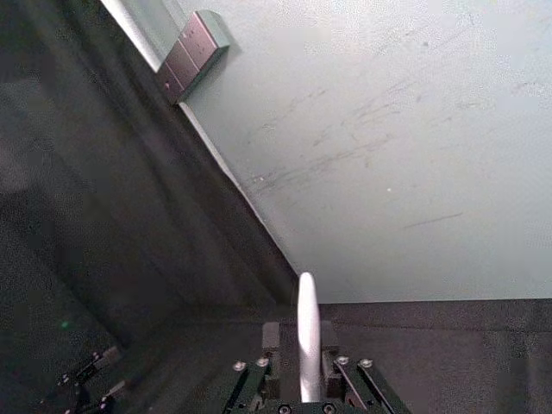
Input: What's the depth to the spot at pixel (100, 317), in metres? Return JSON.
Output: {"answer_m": 0.834}
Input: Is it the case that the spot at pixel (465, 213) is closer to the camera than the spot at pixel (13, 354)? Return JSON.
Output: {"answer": true}
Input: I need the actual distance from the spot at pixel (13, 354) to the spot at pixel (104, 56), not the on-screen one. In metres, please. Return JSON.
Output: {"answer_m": 0.729}
